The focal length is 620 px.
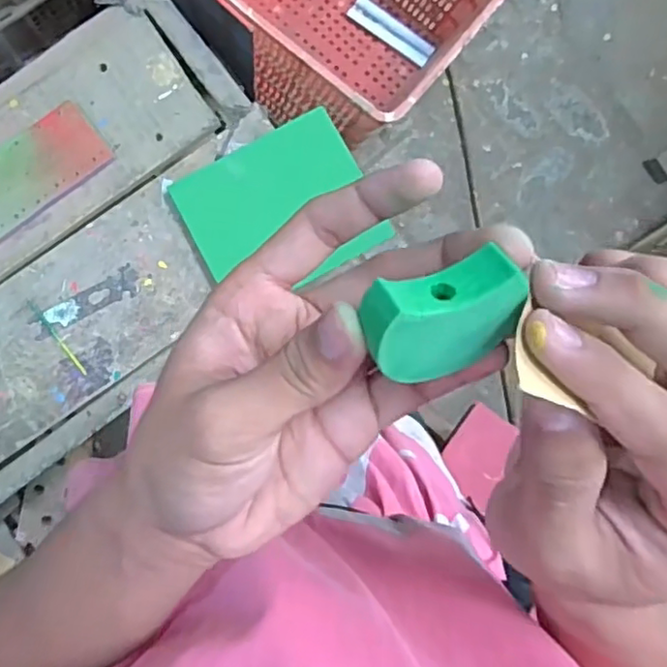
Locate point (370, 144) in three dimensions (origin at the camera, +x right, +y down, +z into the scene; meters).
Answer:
(0.077, -0.444, 1.417)

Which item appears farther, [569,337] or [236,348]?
[236,348]

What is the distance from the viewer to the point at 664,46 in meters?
1.537

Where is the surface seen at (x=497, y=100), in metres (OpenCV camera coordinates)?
(0.368, -0.551, 1.459)

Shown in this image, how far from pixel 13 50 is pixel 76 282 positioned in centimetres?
50.7

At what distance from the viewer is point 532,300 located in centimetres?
17.1

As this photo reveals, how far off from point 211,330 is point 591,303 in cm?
11.1

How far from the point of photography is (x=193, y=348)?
0.205 metres

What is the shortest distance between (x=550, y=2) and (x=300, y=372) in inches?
63.67

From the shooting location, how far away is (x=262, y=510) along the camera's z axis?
0.712 feet

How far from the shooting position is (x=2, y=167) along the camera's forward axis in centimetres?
65.0

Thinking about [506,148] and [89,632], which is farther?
[506,148]

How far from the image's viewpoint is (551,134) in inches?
58.38

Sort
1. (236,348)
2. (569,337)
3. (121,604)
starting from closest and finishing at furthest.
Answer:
1. (569,337)
2. (236,348)
3. (121,604)

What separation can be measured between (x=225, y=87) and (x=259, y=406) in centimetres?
64.0

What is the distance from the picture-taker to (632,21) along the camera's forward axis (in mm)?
1526

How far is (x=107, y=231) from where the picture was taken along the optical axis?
69.0cm

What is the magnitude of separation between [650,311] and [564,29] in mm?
1585

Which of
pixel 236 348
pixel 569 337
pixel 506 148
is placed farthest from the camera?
pixel 506 148

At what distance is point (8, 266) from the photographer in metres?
0.669

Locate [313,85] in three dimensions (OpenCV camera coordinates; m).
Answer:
(-0.039, -0.453, 1.074)

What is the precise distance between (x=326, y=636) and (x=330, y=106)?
0.987m
